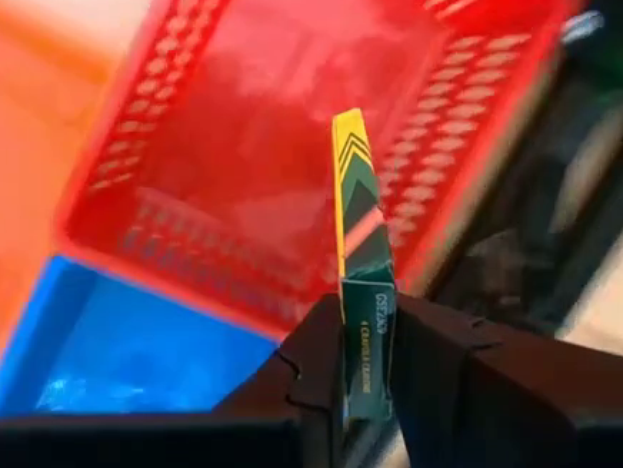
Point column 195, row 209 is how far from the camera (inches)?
Looks like 7.7in.
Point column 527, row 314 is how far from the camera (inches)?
Looks like 8.2in.
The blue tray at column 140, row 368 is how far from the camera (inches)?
Looks like 8.4in.
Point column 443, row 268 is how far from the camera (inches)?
Looks like 8.3in.
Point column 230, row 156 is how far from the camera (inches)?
Looks like 7.5in.
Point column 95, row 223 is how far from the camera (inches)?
Looks like 6.2in.
